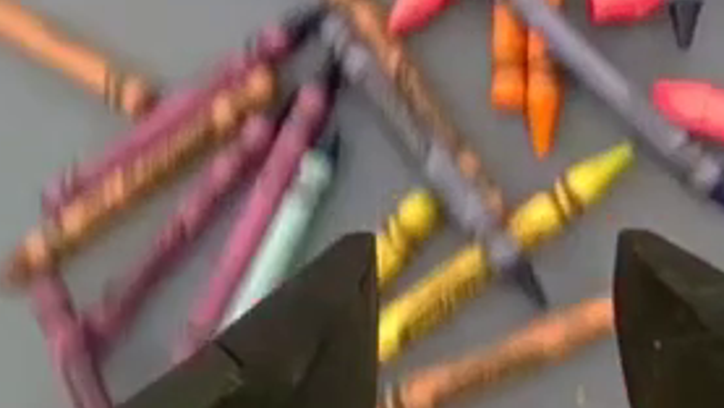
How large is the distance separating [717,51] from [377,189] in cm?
9.3

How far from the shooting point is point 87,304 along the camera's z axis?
0.752ft

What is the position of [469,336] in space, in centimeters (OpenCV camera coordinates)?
(2.6, 3.2, 20.7)

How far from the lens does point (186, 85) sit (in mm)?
235

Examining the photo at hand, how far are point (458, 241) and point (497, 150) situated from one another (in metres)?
0.025

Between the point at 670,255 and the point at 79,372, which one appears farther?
the point at 79,372

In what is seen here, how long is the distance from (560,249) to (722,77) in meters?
0.060

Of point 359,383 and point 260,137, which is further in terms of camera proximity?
point 260,137

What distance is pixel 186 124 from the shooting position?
22.7 cm

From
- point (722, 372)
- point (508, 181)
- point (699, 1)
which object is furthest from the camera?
point (508, 181)

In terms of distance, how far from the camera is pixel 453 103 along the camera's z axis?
219mm

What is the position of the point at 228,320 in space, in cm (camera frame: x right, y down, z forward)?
(-3.3, 2.8, 21.6)

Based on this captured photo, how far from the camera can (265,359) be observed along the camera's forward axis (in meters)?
0.074

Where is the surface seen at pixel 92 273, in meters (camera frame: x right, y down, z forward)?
(-0.071, 0.018, 0.231)

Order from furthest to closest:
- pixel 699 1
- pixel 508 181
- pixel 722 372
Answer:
1. pixel 508 181
2. pixel 699 1
3. pixel 722 372

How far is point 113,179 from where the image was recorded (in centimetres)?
22.8

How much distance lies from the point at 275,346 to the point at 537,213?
0.447 ft

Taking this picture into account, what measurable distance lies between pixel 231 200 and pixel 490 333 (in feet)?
0.247

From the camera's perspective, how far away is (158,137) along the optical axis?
0.228 metres

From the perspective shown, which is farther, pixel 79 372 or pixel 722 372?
pixel 79 372

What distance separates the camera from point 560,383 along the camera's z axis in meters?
0.202

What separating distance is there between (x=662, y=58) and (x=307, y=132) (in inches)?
3.64

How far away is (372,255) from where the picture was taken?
100mm
